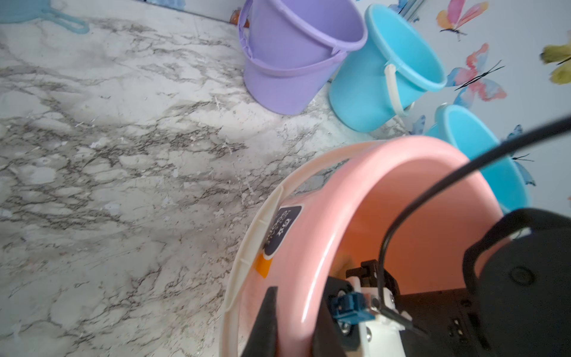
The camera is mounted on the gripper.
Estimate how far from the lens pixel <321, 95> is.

Roughly 53.0 cm.

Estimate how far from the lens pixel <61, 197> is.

Roughly 23.3 cm.

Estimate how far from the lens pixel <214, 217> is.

Roughly 29.7 cm.

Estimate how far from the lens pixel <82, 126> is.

Roughly 27.0 cm.

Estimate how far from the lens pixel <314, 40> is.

Roughly 28.0 cm.

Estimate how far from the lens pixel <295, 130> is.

Roughly 43.7 cm.

